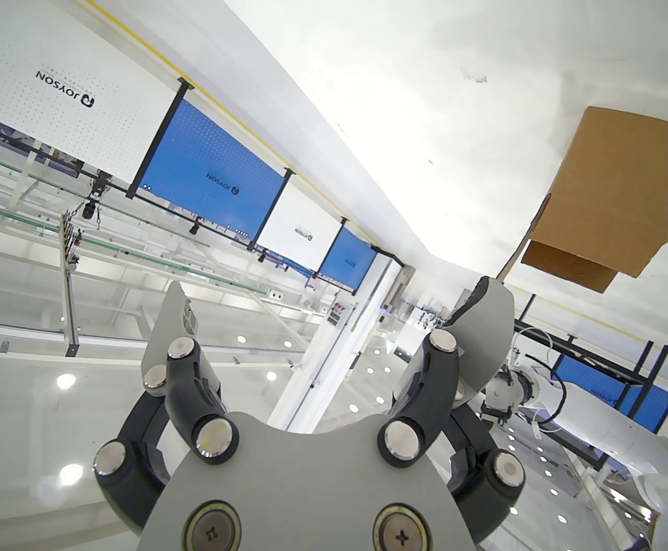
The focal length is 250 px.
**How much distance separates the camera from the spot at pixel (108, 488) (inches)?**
Around 2.3 inches.

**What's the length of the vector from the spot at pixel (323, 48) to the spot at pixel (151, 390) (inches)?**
13.3 inches

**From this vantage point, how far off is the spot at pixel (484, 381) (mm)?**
Approximately 79 millimetres.

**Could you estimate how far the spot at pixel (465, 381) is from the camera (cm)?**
8.1 centimetres from the camera.

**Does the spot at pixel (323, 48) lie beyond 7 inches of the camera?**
yes

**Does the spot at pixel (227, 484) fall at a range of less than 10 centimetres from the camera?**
yes

